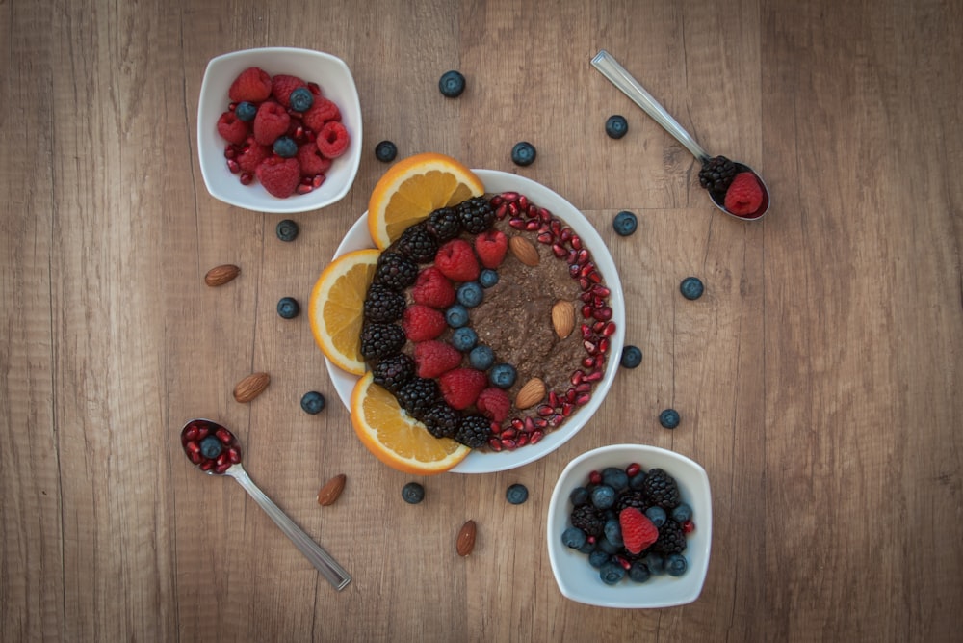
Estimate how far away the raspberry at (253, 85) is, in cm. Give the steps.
Edge pixels: (228, 90), (272, 90)
Physical size ~ 2.8 cm
Apparent size = 272 - 228 = 44 px
Focal length ~ 1240 px
Depth = focal length * physical size / apparent size = 1240 * 2.8 / 44 = 78.9 cm
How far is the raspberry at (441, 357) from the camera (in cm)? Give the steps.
Edge pixels: (414, 358), (462, 358)
Physical size ~ 3.0 cm
Apparent size = 462 - 414 = 48 px
Depth = focal length * physical size / apparent size = 1240 * 3.0 / 48 = 77.5 cm
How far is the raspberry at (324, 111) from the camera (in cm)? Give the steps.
Edge pixels: (332, 101), (313, 131)
Physical size ~ 2.3 cm
Apparent size = sqrt((332 - 313)**2 + (131 - 101)**2) = 36 px
Depth = focal length * physical size / apparent size = 1240 * 2.3 / 36 = 79.2 cm
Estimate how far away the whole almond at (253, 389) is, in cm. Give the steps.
Edge pixels: (234, 398), (269, 374)
Physical size ~ 2.8 cm
Apparent size = sqrt((269 - 234)**2 + (398 - 374)**2) = 42 px
Depth = focal length * physical size / apparent size = 1240 * 2.8 / 42 = 82.7 cm
